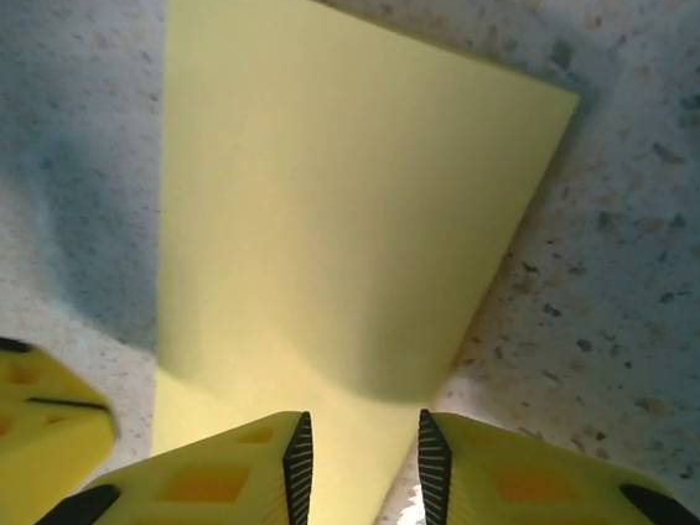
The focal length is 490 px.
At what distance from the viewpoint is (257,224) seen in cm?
12.4

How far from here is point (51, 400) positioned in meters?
0.14

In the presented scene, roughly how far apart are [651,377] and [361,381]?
0.06 m

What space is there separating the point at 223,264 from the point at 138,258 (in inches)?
1.86

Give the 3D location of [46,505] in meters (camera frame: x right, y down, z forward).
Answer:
(-0.083, 0.066, 0.133)

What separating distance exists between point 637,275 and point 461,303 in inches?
1.23

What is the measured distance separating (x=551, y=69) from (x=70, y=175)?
172 millimetres

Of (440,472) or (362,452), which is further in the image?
(362,452)

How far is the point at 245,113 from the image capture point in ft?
0.38

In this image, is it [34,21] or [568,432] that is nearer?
[568,432]

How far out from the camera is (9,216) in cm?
22.9

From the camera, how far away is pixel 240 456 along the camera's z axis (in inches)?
2.83

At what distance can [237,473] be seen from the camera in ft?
0.23

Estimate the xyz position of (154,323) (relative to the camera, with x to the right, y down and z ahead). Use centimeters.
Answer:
(-6.9, 2.2, 17.2)

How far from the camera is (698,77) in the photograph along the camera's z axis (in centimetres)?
6.3

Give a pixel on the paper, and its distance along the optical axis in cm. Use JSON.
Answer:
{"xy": [332, 225], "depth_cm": 10.8}

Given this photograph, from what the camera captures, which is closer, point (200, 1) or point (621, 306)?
point (621, 306)

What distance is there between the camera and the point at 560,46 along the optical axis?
7.2 centimetres
